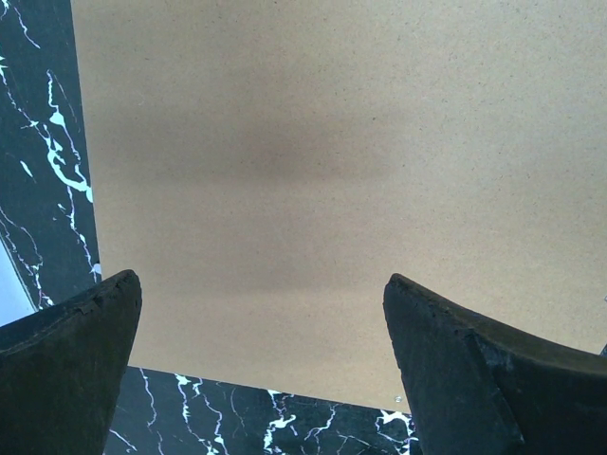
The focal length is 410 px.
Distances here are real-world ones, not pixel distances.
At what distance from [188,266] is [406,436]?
0.203m

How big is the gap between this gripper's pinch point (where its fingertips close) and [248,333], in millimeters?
130

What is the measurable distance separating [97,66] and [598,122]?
23.8 cm

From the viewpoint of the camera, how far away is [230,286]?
0.250 metres

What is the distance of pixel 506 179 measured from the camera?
21.1 centimetres

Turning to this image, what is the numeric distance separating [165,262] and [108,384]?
13.6 cm

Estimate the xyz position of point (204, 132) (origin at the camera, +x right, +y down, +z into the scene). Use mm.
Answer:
(-51, -49, 206)

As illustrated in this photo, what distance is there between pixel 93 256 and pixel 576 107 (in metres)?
0.269

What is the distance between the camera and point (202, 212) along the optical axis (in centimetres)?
22.8

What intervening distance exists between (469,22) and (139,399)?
1.054 feet

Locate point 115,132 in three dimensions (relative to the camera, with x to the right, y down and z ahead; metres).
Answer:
(-0.099, -0.050, 0.208)

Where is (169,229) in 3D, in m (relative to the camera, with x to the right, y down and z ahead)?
(-0.079, 0.001, 0.234)

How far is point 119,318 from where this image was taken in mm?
122

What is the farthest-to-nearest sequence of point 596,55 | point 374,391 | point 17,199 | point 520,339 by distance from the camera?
1. point 374,391
2. point 17,199
3. point 596,55
4. point 520,339

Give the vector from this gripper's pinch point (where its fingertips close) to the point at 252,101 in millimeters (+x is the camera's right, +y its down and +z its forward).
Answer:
(-9, -80, 51)

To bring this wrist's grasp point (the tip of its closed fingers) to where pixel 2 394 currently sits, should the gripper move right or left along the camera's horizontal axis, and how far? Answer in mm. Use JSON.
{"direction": "left", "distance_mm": 37}

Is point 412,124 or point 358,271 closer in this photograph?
point 412,124

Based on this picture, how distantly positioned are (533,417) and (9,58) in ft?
0.823

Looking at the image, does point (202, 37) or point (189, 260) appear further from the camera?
point (189, 260)

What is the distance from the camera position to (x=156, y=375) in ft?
0.955

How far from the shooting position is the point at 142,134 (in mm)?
208

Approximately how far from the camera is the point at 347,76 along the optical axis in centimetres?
19.2

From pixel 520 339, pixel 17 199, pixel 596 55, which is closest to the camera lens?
pixel 520 339

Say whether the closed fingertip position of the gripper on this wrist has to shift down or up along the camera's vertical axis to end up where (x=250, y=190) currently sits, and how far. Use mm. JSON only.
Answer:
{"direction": "up", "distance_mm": 39}

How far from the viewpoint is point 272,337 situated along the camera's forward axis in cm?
26.7

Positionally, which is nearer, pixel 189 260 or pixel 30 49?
pixel 30 49

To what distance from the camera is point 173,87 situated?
0.197 meters
